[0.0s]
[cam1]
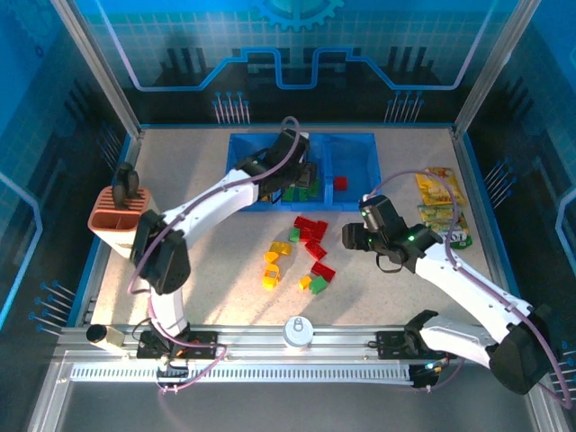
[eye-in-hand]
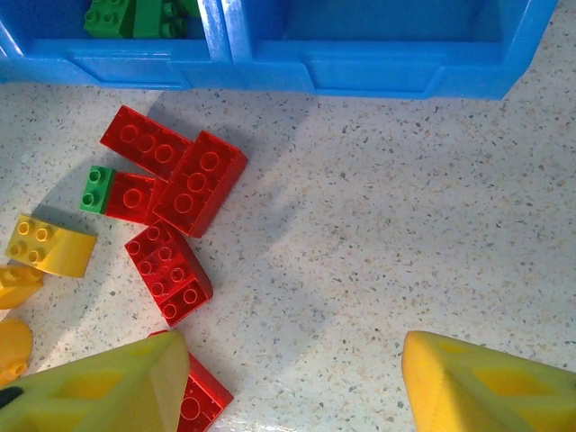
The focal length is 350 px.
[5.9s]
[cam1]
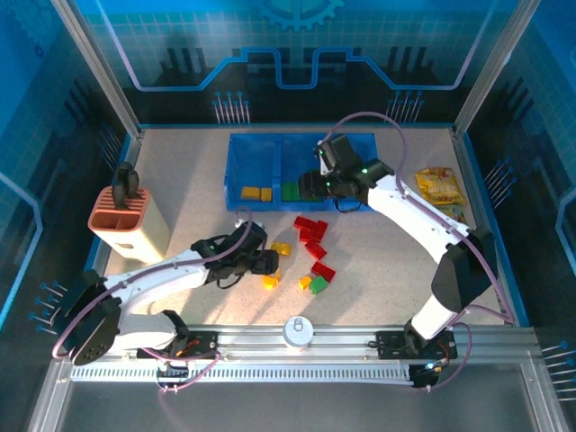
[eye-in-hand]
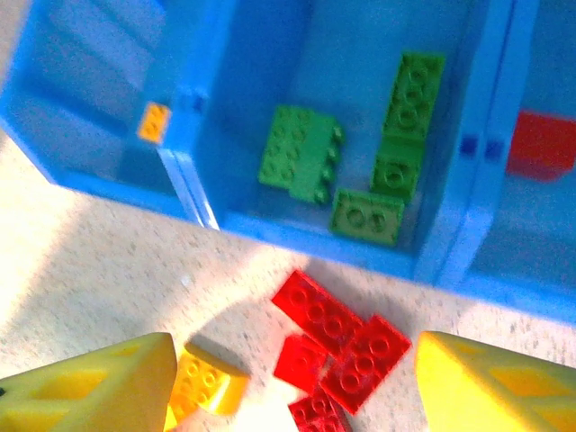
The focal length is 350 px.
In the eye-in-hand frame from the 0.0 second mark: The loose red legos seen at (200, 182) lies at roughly 23.2 cm from the camera.
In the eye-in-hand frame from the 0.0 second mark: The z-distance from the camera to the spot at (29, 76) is 23.8 cm.
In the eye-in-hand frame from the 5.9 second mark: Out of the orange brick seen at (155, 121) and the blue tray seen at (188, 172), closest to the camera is the blue tray.
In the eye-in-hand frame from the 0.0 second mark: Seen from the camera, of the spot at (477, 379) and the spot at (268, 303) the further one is the spot at (268, 303).
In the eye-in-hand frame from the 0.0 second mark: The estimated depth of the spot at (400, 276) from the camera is 21.7 cm.
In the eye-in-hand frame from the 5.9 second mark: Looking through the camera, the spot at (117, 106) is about 32.1 cm away.
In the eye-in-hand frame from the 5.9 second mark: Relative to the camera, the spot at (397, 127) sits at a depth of 25.5 cm.
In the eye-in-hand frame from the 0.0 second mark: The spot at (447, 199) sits 22.0 cm from the camera.
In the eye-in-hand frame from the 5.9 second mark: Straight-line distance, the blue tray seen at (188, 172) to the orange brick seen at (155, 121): 14.0 cm.
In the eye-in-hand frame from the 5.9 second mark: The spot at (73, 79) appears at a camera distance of 27.8 cm.
